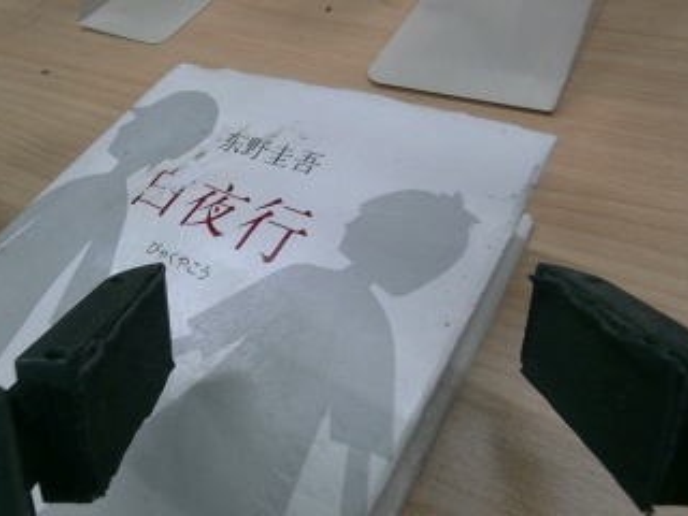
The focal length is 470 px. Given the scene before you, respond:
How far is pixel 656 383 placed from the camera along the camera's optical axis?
0.215ft

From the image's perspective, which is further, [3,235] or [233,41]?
[233,41]

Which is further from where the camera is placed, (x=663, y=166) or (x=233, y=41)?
(x=233, y=41)

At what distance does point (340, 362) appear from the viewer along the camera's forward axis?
0.101 metres

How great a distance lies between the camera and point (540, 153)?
0.123 meters

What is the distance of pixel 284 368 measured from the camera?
101mm

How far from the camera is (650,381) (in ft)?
0.218

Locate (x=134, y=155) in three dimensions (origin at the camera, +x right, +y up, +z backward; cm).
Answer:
(-7.1, 3.5, -15.4)

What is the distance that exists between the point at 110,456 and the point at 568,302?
7.7 centimetres

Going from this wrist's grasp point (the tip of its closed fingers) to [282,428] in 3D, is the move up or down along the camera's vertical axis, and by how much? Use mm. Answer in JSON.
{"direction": "down", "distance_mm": 29}

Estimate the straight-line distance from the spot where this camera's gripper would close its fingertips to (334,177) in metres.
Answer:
0.033

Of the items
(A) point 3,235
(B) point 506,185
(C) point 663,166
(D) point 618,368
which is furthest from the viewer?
(C) point 663,166

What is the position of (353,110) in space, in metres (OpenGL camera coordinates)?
(0.003, 0.045, -0.143)

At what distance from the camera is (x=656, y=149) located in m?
0.170

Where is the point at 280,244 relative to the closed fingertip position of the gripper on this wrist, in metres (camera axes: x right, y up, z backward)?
(-0.016, 0.010, -0.007)

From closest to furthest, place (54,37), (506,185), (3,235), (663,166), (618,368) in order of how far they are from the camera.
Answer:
1. (618,368)
2. (506,185)
3. (3,235)
4. (663,166)
5. (54,37)

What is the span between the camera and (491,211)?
0.115 metres

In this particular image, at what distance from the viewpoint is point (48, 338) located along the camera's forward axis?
0.062 meters

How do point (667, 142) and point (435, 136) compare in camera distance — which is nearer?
point (435, 136)

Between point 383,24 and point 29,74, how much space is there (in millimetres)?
230

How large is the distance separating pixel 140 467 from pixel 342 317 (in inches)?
1.99

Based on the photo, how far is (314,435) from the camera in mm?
94

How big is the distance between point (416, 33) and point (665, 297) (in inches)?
6.27

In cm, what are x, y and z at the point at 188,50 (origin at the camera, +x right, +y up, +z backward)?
(-9.1, 12.2, -26.6)

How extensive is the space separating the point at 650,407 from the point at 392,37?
0.210 metres

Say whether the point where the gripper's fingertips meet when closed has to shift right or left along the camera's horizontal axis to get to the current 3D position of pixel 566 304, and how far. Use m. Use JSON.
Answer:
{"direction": "right", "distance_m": 0.038}

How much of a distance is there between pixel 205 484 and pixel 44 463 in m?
0.039
